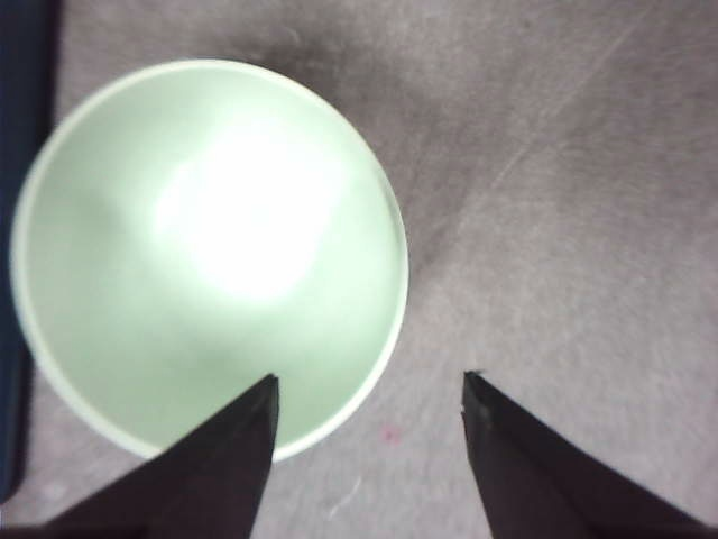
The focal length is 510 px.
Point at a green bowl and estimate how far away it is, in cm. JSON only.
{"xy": [210, 240], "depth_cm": 22.9}
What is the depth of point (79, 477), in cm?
24.4
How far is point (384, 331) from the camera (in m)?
0.17
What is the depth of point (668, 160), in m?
0.21
